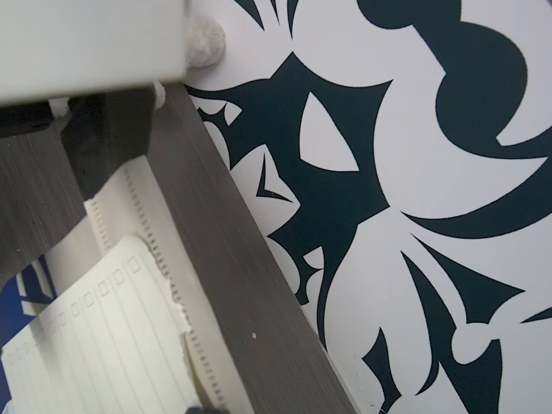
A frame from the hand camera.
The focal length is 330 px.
The distance from the camera to pixel 451,94 comes out to 385 millimeters.
The camera is separated from pixel 540,407 by 385 millimeters.
Measured from the camera, pixel 442,2 is 376 millimeters away.
Of pixel 534,45 and pixel 109,185, the one nearer the lens is pixel 109,185.
The estimated depth of pixel 509,39 from the camera is 354 millimeters.
